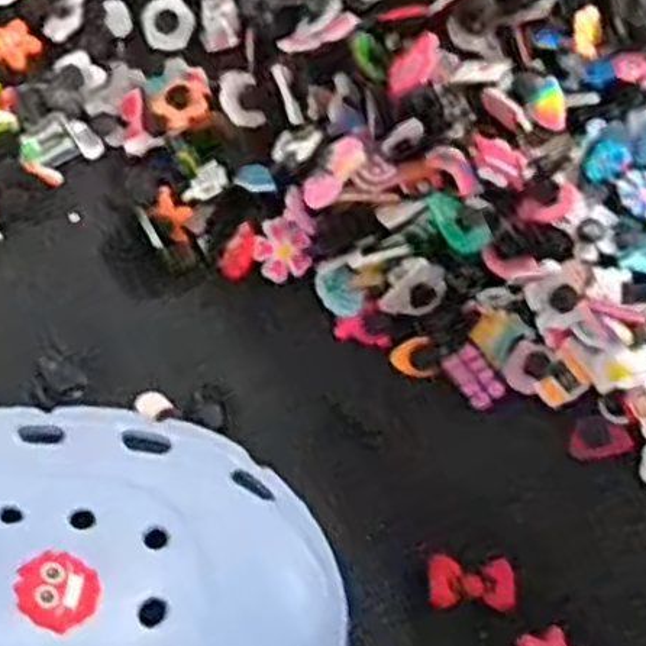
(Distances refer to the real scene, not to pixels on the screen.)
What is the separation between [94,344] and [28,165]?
85 mm

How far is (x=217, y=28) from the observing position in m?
0.44

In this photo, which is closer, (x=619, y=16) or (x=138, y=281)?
(x=138, y=281)

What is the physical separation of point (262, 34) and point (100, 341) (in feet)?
0.51

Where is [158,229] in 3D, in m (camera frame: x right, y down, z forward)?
(-0.070, -0.040, 0.405)

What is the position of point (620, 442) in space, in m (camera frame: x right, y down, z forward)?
(0.118, 0.048, 0.393)

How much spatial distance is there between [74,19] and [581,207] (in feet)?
0.80

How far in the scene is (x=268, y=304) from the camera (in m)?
0.40

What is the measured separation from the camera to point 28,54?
43.1 centimetres

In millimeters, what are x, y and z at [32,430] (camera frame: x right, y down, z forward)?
(-99, 37, 325)

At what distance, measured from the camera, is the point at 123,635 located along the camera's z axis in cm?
28.1

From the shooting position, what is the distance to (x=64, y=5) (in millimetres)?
436

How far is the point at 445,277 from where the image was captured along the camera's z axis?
39.8cm

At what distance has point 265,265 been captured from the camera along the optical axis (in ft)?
1.31

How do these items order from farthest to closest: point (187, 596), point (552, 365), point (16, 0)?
1. point (16, 0)
2. point (552, 365)
3. point (187, 596)

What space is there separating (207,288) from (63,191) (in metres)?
0.08

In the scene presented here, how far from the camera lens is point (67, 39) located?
429 mm

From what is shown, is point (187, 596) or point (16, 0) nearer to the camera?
point (187, 596)

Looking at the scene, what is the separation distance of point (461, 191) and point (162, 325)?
13.5 cm

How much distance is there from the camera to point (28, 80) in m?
0.42

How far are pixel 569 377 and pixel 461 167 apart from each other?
0.314ft

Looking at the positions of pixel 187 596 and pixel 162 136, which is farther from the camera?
pixel 162 136

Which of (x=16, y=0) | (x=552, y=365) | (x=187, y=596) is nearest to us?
(x=187, y=596)
